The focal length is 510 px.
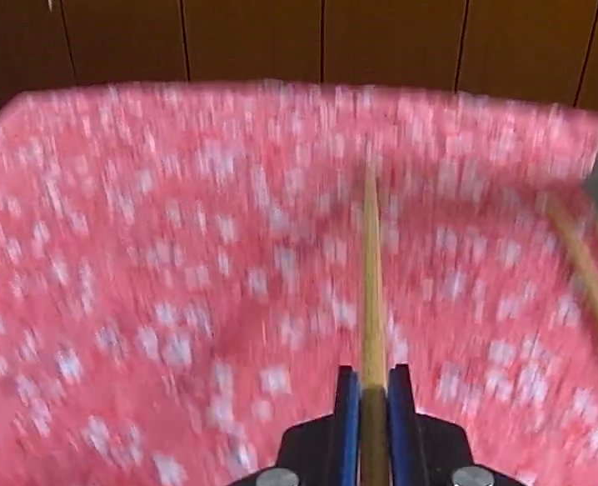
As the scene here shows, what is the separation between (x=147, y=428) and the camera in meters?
0.184

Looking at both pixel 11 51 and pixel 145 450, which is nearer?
pixel 145 450

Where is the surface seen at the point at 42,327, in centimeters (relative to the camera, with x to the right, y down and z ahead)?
(-12.4, 3.9, 22.2)

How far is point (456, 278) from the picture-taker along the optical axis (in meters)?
0.236

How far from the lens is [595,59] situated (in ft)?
4.090

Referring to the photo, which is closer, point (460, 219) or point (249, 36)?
point (460, 219)

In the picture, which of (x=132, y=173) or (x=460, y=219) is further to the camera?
(x=132, y=173)

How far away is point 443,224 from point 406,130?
97 millimetres

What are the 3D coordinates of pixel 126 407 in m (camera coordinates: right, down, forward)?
(-0.071, 0.065, 0.191)

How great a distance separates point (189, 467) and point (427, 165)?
8.70 inches

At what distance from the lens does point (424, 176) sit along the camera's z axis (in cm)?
29.7

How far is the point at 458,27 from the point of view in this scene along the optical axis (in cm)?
125.5

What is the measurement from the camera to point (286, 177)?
0.300 m

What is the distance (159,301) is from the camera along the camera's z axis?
0.232 meters

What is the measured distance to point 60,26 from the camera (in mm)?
1324

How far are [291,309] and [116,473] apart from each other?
0.104 m

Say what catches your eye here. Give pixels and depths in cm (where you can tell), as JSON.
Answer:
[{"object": "red flowered tablecloth", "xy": [41, 339], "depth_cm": 21.7}, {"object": "bamboo chopstick", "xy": [372, 281]}]

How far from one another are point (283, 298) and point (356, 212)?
7.0cm
